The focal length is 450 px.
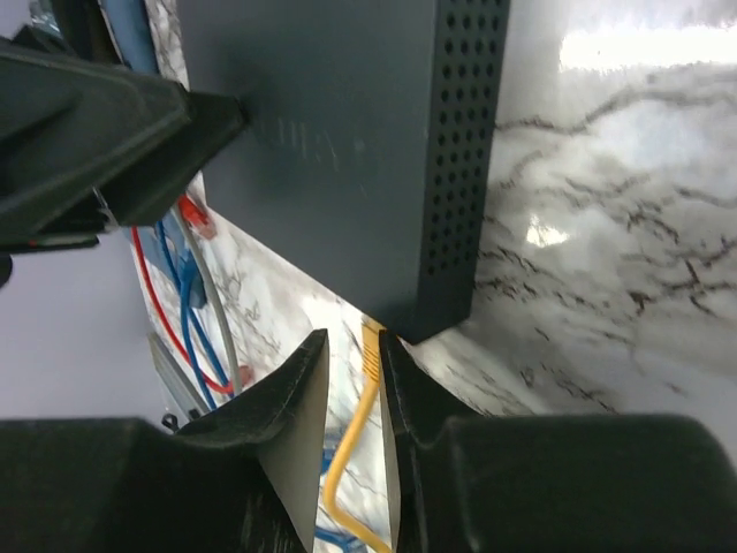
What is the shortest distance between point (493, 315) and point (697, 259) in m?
0.06

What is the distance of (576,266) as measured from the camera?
4.40 inches

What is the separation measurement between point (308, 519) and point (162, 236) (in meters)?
0.35

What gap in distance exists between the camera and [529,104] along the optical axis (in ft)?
0.36

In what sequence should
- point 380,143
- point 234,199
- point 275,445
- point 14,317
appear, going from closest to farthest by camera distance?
1. point 275,445
2. point 380,143
3. point 234,199
4. point 14,317

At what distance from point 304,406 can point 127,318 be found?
0.68 meters

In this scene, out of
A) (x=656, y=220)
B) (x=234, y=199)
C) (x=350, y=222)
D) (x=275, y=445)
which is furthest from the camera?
(x=234, y=199)

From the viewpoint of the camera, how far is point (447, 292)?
132 mm

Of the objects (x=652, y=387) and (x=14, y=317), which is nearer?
(x=652, y=387)

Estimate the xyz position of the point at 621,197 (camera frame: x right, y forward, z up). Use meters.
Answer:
(0.055, 0.099, 0.018)

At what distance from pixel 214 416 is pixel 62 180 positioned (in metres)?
0.11

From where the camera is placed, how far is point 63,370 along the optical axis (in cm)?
65.5

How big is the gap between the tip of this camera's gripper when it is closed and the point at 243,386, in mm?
232

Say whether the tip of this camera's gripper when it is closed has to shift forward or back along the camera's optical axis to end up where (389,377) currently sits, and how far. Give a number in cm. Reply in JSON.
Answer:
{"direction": "back", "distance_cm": 4.2}

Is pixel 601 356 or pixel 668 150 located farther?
pixel 601 356

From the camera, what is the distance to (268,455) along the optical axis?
0.227ft

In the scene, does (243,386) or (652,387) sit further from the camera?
(243,386)

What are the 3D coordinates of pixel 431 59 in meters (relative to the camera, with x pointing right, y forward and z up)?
(0.013, 0.097, 0.047)

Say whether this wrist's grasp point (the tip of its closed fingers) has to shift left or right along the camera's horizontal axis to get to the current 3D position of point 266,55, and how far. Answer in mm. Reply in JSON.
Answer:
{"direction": "left", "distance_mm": 29}

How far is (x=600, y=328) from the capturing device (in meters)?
0.11

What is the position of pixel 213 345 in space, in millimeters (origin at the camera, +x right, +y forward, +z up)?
(-144, 412, -60)

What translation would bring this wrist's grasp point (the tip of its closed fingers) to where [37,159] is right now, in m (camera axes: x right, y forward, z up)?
(-0.106, 0.000, 0.060)

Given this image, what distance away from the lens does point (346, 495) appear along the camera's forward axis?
0.27 metres

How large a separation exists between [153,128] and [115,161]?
0.02 m

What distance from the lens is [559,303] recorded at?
0.12m

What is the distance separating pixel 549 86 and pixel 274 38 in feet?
0.29

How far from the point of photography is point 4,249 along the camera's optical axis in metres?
0.16
